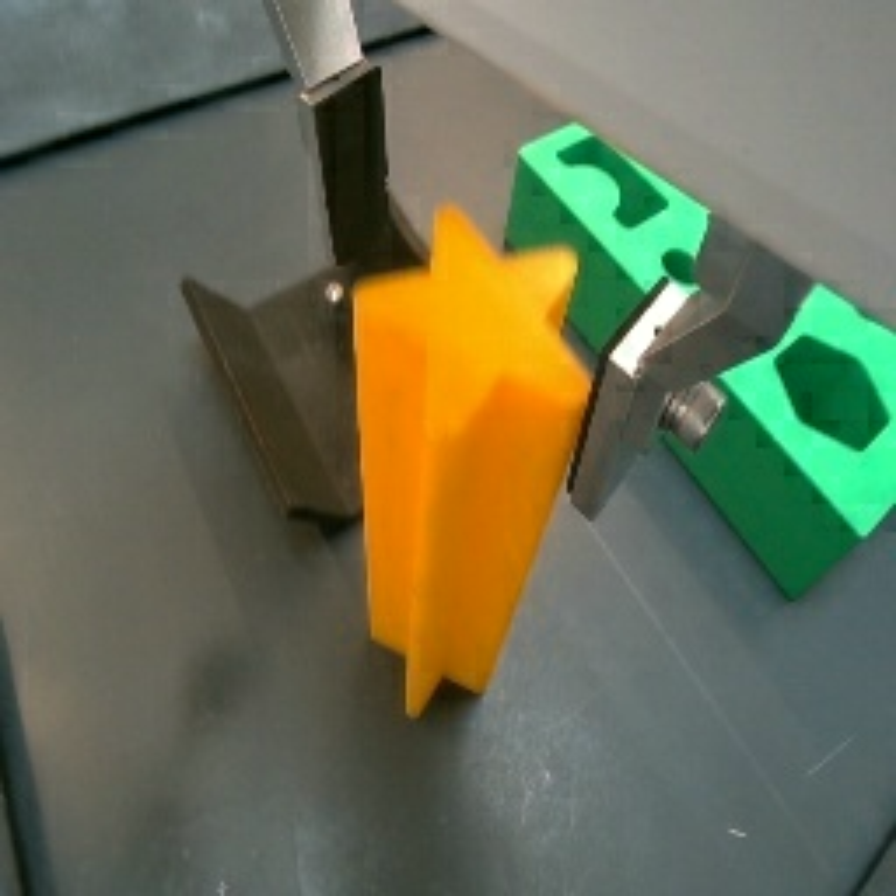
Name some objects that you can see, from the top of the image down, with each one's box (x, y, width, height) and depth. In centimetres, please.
- black metal bracket: [182, 63, 245, 462], 29.2 cm
- green block with holes: [508, 126, 388, 472], 23.4 cm

